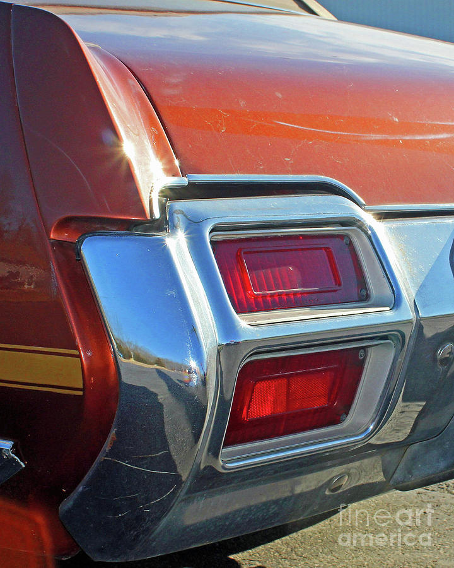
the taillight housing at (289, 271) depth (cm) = 111.9
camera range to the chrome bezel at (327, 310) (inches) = 44.5
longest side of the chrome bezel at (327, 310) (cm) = 21.7
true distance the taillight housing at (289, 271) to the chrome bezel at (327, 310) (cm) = 6.4
